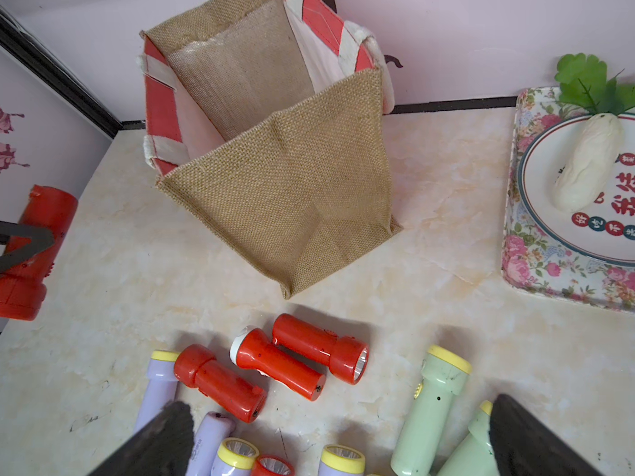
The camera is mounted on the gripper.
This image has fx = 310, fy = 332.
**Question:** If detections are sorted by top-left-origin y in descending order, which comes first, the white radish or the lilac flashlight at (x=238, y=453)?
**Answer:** The lilac flashlight

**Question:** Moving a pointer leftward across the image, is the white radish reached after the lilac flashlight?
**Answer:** No

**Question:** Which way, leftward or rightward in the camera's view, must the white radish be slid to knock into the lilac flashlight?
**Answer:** Leftward

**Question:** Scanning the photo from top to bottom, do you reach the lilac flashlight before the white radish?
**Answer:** No

